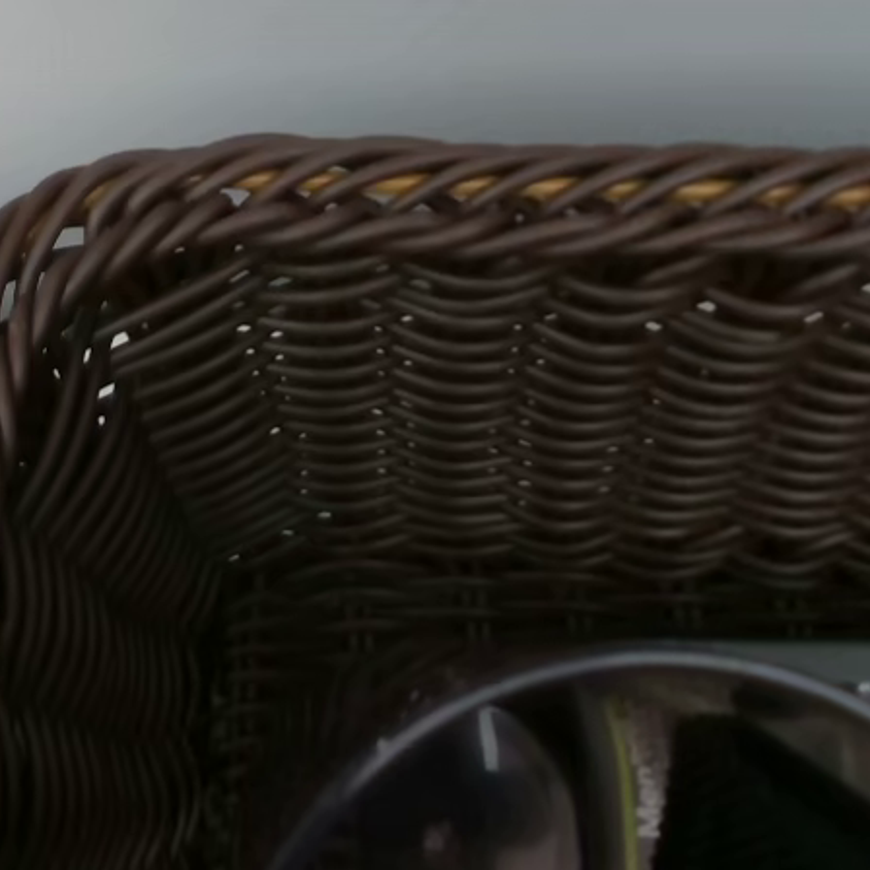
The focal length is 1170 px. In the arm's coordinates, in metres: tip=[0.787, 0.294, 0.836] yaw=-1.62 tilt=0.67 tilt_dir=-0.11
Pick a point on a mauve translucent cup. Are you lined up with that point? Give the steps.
Mauve translucent cup: at (447, 804)
Where the gripper would land if lowered straight down: (257, 773)
Offset right in the image ≈ 0.029 m
Offset up in the image ≈ -0.006 m
Image right, in the arm's axes = (cos(yaw), sin(yaw)) = (cos(-1.62), sin(-1.62)) = (-0.049, -0.999)
Image up, in the arm's axes = (-sin(yaw), cos(yaw)) = (0.999, -0.049)
Move = offset right · image right + offset up · image up = 0.029 · (-0.049, -0.999) + (-0.006) · (0.999, -0.049) = (-0.007, -0.029) m
New position = tip + move = (0.787, 0.294) + (-0.007, -0.029) = (0.780, 0.265) m
Length of the move = √((-0.007)² + (-0.029)²) = 0.030 m
Lined up (within 0.02 m)? 0.030 ≥ 0.02, so no
